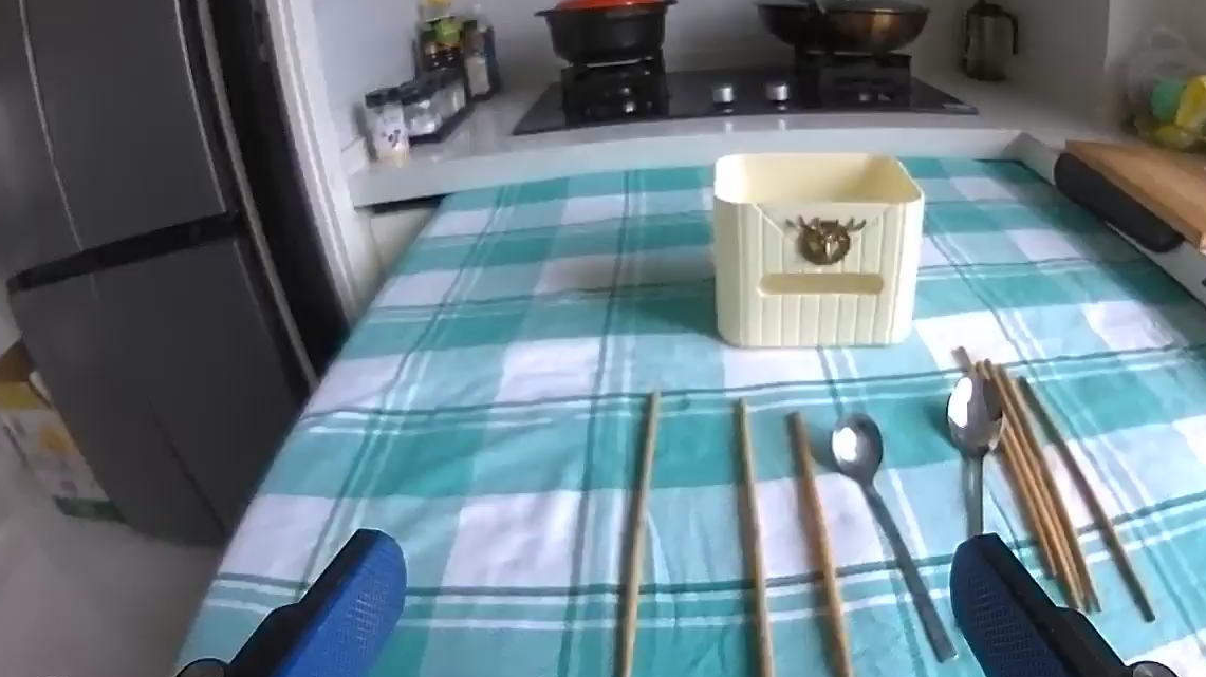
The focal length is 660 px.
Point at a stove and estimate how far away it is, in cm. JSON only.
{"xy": [594, 93], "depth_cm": 105.6}
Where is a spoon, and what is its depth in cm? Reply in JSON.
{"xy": [858, 446], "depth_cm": 40.4}
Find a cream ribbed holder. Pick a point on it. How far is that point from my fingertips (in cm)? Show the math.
Where the fingertips would meet: at (673, 522), depth ≈ 13.1 cm
Cream ribbed holder: at (817, 236), depth ≈ 46.8 cm
Forward = object depth - fingertip depth = 46.8 - 13.1 = 33.7 cm
Right of the fingertips ≈ 10.5 cm
Down from the fingertips ≈ -12.0 cm
Distance = sqrt(forward^2 + right^2 + down^2) = sqrt(33.7^2 + 10.5^2 + (-12.0)^2) = 37.3 cm
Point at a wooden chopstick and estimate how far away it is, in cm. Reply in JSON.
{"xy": [799, 432], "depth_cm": 43.3}
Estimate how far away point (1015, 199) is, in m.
0.779
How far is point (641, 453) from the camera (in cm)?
43.6
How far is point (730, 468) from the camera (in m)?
0.417
